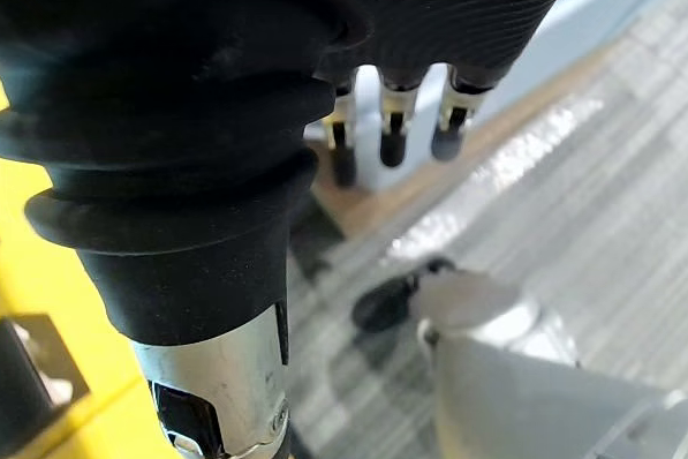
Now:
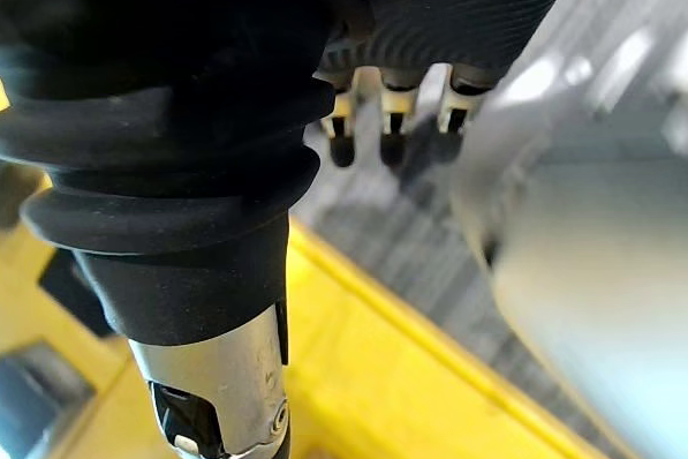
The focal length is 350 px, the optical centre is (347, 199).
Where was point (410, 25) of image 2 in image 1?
on the gripper
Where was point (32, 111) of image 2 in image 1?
on the gripper
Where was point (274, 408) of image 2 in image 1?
on the gripper
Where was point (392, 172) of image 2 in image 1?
[353, 320]
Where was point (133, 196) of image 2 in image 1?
on the gripper
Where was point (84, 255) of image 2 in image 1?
on the gripper
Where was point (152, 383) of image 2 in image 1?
on the gripper
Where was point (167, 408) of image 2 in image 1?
on the gripper
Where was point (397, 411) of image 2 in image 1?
out of view
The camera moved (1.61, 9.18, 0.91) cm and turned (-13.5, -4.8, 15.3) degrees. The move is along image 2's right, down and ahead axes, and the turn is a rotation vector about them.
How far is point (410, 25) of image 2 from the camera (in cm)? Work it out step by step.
Match in image 1: it moves with the camera, so can't triangulate
Depth ≈ 7.7 cm
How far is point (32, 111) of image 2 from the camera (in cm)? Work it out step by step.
Match in image 1: it moves with the camera, so can't triangulate
Depth ≈ 4.5 cm
